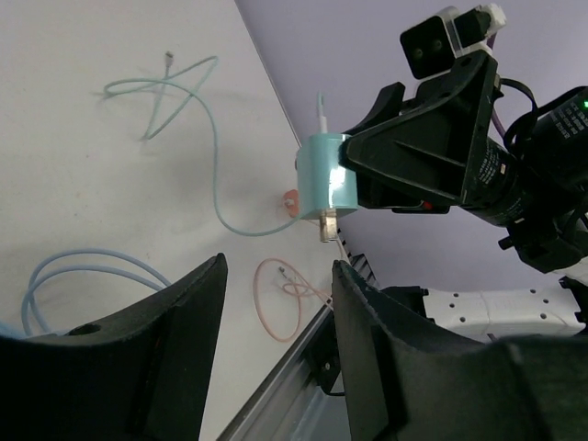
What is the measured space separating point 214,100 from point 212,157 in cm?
10.8

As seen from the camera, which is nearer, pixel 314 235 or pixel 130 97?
pixel 130 97

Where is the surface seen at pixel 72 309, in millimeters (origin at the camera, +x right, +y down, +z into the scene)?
(-164, 64, 265)

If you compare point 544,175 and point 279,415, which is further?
point 279,415

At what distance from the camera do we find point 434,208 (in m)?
0.245

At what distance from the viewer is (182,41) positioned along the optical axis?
1.673 feet

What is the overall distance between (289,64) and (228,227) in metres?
0.500

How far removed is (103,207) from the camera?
1.034 ft

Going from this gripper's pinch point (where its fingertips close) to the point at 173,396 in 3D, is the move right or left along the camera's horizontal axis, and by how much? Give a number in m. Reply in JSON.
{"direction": "left", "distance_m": 0.024}

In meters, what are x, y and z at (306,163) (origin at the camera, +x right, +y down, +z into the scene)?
(0.008, -0.034, 0.206)

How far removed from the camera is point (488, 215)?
11.49 inches

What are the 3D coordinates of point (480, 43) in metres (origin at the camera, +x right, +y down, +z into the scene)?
(0.139, -0.133, 0.263)

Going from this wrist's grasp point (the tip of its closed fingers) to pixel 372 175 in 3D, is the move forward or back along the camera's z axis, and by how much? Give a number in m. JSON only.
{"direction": "forward", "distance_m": 0.055}

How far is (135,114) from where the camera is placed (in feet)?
1.264

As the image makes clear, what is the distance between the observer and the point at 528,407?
33 millimetres

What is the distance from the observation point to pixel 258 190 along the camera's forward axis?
54.8 centimetres

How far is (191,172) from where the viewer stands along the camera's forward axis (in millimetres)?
431

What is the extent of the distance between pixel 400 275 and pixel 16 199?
72.1cm

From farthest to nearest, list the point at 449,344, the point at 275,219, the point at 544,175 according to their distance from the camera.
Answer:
1. the point at 275,219
2. the point at 544,175
3. the point at 449,344

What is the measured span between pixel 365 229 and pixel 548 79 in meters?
0.432

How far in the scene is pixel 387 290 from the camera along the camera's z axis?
1.729 feet

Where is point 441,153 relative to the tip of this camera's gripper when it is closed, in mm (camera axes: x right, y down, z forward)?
(99, -61, 74)

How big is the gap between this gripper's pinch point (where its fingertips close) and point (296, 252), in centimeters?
43.0

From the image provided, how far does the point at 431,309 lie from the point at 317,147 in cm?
35.9

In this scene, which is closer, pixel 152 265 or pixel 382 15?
pixel 152 265

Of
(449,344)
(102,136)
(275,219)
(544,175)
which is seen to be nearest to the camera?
(449,344)
